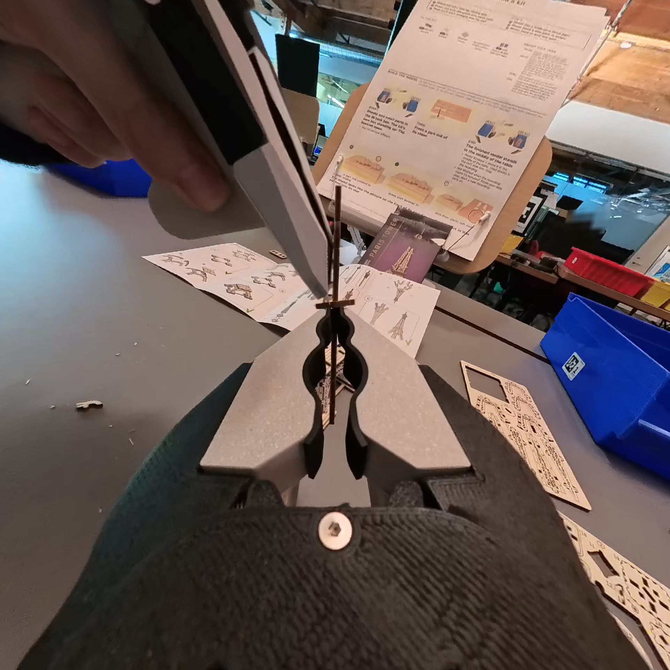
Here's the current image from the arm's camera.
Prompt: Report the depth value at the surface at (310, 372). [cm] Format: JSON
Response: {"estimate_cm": 9.7}

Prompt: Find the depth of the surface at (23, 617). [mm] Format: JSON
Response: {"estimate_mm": 104}

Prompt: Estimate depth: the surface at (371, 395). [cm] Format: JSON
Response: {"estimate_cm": 8.2}

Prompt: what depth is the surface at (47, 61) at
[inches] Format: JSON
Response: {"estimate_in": 3.5}

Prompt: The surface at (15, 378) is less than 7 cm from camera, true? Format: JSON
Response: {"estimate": false}

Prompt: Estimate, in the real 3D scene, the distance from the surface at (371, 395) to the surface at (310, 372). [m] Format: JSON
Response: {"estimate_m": 0.024}

